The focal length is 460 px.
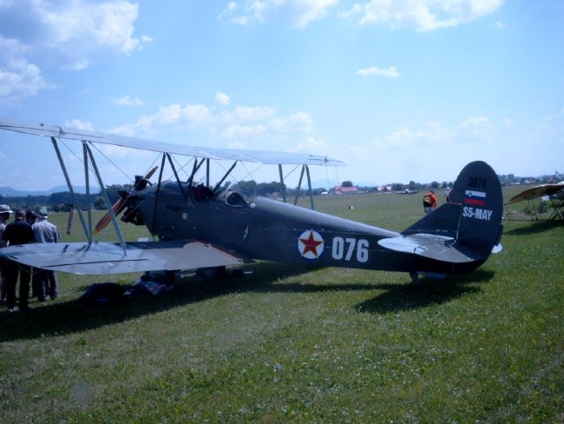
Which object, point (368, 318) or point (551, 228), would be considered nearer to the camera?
point (368, 318)

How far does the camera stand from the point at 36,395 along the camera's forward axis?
4.07m

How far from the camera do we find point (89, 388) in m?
4.15

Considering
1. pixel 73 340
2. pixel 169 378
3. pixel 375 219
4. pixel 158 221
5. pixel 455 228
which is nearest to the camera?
pixel 169 378

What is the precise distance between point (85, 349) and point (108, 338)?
390 mm

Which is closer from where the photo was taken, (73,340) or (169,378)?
(169,378)

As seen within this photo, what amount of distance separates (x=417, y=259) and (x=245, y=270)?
164 inches

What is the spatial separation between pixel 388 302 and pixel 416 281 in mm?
918

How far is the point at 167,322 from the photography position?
6.16 meters

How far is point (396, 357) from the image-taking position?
14.3 ft

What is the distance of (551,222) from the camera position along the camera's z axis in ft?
50.3

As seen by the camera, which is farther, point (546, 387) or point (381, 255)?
point (381, 255)

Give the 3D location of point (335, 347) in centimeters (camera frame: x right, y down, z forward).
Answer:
(55, 140, 472)

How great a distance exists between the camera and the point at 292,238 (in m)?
8.14

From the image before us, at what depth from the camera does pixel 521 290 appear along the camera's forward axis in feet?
21.4

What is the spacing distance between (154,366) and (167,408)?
103cm

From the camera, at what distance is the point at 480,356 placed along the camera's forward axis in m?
4.21

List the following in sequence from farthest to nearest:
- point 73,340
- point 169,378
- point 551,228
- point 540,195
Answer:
point 540,195 > point 551,228 > point 73,340 > point 169,378

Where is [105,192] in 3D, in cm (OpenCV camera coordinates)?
(-275, -30, 716)

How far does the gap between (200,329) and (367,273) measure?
13.1ft

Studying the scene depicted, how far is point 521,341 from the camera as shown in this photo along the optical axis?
4.52 m

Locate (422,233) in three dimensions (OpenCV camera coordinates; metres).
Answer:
(2.23, 0.34, 7.33)

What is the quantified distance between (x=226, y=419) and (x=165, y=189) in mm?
6599
